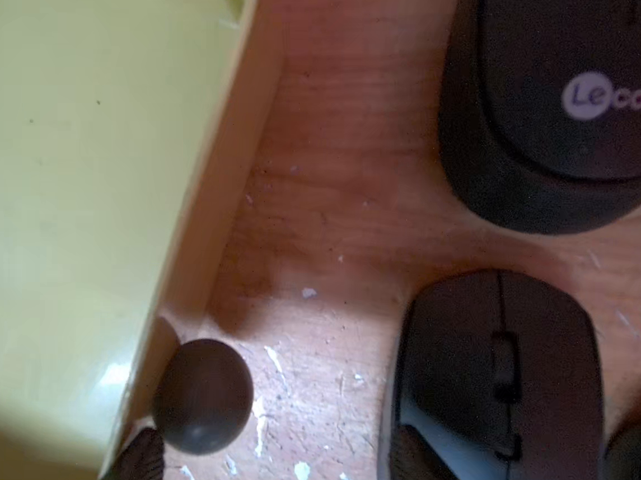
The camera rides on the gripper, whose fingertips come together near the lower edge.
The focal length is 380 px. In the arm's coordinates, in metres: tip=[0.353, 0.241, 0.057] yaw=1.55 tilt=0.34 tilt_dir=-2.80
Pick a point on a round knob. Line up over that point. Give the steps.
Round knob: pixel (204, 398)
Where the gripper would land: (297, 372)
Gap right in the picture: about -0.019 m
Gap up in the picture: about 0.014 m (as if seen from straight overhead; perspective puts the point's pixel below the landing spot)
Picture right, in the arm's axes = (cos(yaw), sin(yaw)) = (cos(1.55), sin(1.55)) = (0.021, 1.000)
Picture up, in the arm's axes = (-sin(yaw), cos(yaw)) = (-1.000, 0.021)
Move = gap right * picture right + gap up * picture up = -0.019 * (0.021, 1.000) + 0.014 * (-1.000, 0.021) = (-0.014, -0.019) m
Target = tip + move = (0.353, 0.241) + (-0.014, -0.019) = (0.339, 0.222) m
Length of the move = sqrt((-0.014)^2 + (-0.019)^2) = 0.024 m
Lined up before moving (within 0.02 m)? 0.024 >= 0.02, so no
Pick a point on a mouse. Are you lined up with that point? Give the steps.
Mouse: pixel (503, 371)
Where the gripper would land: (297, 372)
Gap right in the picture: about 0.059 m
Gap up in the picture: about 0.015 m
Picture right, in the arm's axes = (cos(yaw), sin(yaw)) = (cos(1.55), sin(1.55)) = (0.021, 1.000)
Picture up, in the arm's axes = (-sin(yaw), cos(yaw)) = (-1.000, 0.021)
Move = gap right * picture right + gap up * picture up = 0.059 * (0.021, 1.000) + 0.015 * (-1.000, 0.021) = (-0.014, 0.059) m
Target = tip + move = (0.353, 0.241) + (-0.014, 0.059) = (0.339, 0.300) m
Length of the move = sqrt((-0.014)^2 + 0.059^2) = 0.061 m
Lined up (within 0.02 m)? 0.061 >= 0.02, so no
